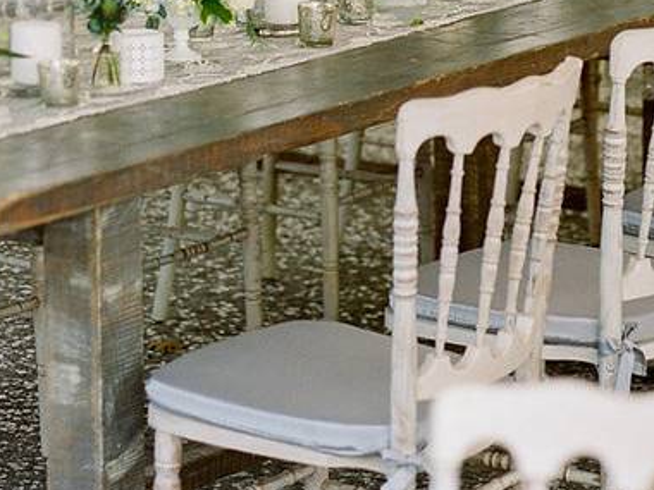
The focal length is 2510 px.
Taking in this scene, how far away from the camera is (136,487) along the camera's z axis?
3227 mm

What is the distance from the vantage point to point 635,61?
314cm

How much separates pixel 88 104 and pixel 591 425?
1.57m

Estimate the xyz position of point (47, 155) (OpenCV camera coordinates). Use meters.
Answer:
(-0.33, -0.11, 3.02)

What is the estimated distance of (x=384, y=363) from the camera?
3210 millimetres

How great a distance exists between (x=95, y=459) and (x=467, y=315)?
0.55 m

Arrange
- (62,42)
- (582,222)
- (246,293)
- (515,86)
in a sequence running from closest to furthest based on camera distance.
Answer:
(515,86), (62,42), (246,293), (582,222)

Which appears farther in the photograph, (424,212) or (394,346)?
(424,212)

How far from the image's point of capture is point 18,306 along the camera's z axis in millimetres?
3840

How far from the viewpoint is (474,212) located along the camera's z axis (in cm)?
459

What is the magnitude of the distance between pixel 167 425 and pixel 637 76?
4.06 meters

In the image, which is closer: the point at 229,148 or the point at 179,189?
the point at 229,148

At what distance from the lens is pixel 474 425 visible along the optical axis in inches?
75.7

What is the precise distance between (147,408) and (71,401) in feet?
0.41

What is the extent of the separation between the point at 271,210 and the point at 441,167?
50 centimetres

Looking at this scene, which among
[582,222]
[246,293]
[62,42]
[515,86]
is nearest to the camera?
[515,86]

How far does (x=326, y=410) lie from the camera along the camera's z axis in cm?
304

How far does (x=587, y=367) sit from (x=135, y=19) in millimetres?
1445

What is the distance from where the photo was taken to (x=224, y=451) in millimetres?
3671

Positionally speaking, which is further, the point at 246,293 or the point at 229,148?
the point at 246,293

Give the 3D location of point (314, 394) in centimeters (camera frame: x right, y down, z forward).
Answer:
(-2, 18, 309)

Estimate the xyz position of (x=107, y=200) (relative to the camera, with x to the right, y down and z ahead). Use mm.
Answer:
(-255, -52, 2945)

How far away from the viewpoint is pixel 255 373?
315 centimetres
